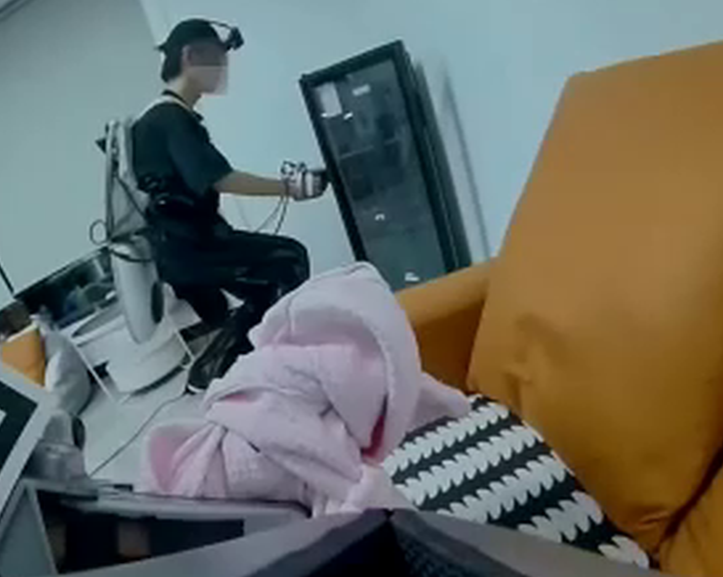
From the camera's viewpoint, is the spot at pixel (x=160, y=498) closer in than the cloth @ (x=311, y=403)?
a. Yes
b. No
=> a.
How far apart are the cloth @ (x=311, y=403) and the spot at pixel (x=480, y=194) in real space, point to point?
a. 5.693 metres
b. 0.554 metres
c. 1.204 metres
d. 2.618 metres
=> c.
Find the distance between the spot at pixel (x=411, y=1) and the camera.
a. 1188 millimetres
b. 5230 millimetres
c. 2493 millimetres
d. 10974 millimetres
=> a.
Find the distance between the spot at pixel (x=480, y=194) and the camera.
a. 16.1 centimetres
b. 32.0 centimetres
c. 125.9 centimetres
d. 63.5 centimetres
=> c.
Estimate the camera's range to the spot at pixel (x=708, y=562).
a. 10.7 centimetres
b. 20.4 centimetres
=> b.
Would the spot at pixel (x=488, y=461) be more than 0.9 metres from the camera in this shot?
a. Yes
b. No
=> b.
